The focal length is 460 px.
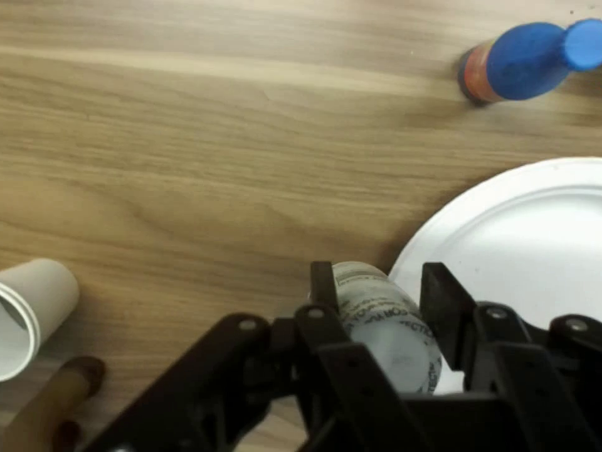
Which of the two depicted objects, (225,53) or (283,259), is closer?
(225,53)

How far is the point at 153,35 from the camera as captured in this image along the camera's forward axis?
27.4cm

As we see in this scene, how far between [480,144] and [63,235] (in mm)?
274

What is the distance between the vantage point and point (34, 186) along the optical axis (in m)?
0.301

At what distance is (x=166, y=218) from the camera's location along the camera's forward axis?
0.299 m

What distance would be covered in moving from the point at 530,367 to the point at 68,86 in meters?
0.293

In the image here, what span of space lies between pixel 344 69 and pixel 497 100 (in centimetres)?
8.8

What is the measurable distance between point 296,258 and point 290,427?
0.128m

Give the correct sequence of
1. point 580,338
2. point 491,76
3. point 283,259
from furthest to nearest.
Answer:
point 283,259
point 491,76
point 580,338

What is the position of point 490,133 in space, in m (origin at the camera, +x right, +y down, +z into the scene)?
(0.112, -0.055, 0.273)

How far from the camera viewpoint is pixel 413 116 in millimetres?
274

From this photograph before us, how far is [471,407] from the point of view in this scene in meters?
0.093

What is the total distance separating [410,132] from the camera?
0.276 meters

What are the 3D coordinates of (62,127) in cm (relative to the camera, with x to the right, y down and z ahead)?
(-15.1, -6.2, 29.0)

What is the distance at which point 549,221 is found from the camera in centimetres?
28.1

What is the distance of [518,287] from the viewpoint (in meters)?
0.294

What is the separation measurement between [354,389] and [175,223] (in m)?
0.233

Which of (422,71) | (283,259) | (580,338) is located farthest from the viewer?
(283,259)

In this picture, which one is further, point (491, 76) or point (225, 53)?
point (225, 53)

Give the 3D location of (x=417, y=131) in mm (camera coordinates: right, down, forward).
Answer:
(69, -56, 276)

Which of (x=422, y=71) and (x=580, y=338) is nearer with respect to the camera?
(x=580, y=338)

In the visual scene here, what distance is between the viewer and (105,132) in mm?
289
